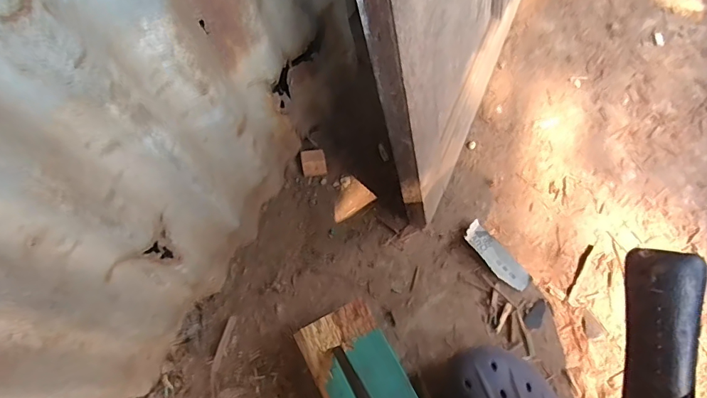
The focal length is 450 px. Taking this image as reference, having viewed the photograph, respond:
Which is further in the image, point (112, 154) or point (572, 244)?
point (572, 244)

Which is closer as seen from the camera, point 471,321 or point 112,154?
point 112,154

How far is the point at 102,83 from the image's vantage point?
31.4 centimetres

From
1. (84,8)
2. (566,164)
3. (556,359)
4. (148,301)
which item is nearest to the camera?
(84,8)

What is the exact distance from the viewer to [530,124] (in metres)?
0.708

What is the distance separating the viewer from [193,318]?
0.601 m

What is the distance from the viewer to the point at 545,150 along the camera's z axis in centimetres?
69.1

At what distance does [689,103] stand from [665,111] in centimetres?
4.4

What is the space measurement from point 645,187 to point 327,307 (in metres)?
0.485

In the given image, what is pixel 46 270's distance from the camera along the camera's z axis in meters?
0.346

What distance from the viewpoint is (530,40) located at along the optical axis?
0.790 m

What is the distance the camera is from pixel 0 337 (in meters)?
0.355

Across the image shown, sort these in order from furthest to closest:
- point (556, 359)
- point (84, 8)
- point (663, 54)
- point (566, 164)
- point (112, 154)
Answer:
point (663, 54), point (566, 164), point (556, 359), point (112, 154), point (84, 8)

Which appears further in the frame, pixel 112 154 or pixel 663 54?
pixel 663 54

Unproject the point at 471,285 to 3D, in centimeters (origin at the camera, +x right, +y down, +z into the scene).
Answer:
(15.7, 11.4, 60.0)

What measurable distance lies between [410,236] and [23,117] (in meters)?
0.469

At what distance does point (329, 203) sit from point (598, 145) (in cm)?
42.0

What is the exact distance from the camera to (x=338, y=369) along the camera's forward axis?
1.663 ft

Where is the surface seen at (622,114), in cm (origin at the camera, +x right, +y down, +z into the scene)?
(42.3, -13.4, 71.4)

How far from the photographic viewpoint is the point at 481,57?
68.6cm

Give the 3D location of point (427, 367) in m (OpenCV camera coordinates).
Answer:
(0.091, 0.209, 0.561)

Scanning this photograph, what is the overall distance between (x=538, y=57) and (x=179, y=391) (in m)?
0.746

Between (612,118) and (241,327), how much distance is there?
639 millimetres
